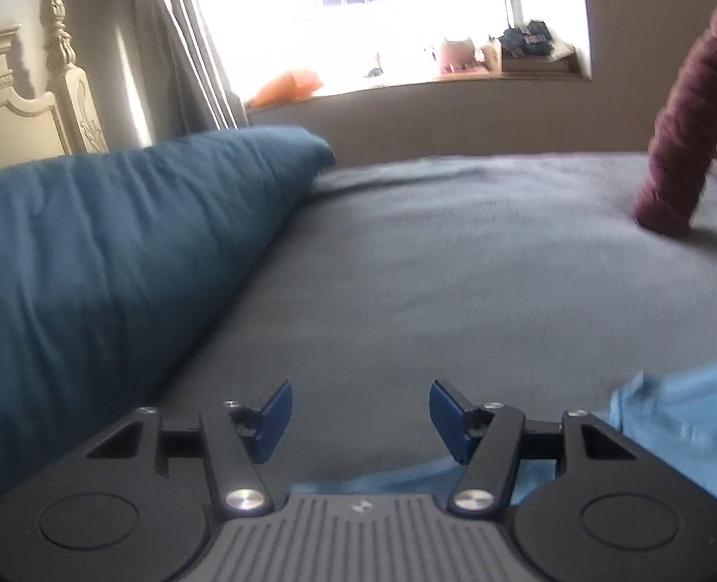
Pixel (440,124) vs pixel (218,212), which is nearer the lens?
pixel (218,212)
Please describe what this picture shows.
A robot gripper with two blue-tipped fingers is positioned over a bed with a grey cover and a large teal pillow, with a bright window and a cluttered sill in the background.
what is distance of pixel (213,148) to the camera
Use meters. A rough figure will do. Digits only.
0.53
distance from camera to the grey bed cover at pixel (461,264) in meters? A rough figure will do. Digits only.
0.46
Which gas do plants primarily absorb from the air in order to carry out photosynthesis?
Carbon dioxide.
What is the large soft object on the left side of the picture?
A teal pillow.
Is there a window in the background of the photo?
Yes, there is.
